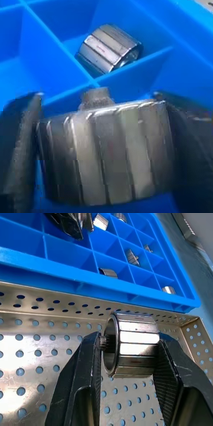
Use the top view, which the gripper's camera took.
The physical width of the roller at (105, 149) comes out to 37 millimetres.
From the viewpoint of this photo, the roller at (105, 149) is 77 millimetres away.
